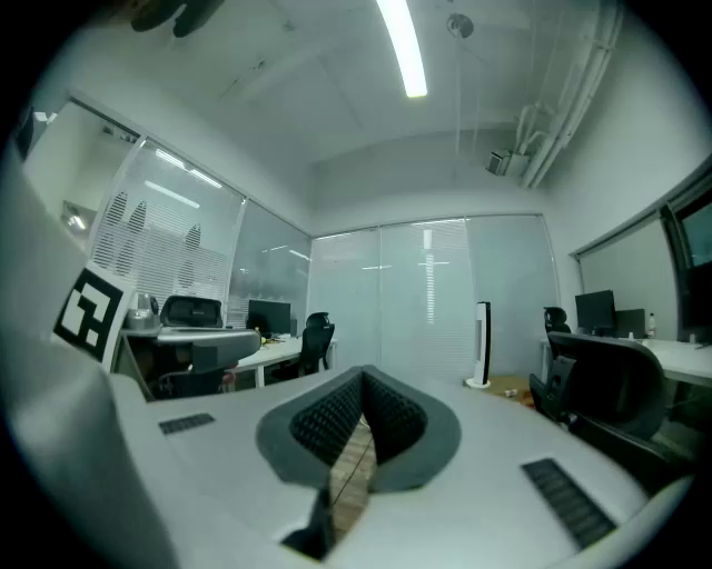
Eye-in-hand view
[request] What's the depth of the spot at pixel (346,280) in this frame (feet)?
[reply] ~7.6 feet
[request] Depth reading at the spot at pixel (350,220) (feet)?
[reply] ~8.0 feet
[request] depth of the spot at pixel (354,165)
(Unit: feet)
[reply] ~8.5 feet
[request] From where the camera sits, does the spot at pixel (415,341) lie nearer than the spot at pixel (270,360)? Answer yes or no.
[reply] no
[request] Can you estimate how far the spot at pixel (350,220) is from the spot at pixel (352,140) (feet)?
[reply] ~4.3 feet
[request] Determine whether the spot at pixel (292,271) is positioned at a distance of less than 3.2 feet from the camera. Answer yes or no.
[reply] no
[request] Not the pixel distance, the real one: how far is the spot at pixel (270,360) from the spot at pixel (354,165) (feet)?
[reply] ~10.2 feet
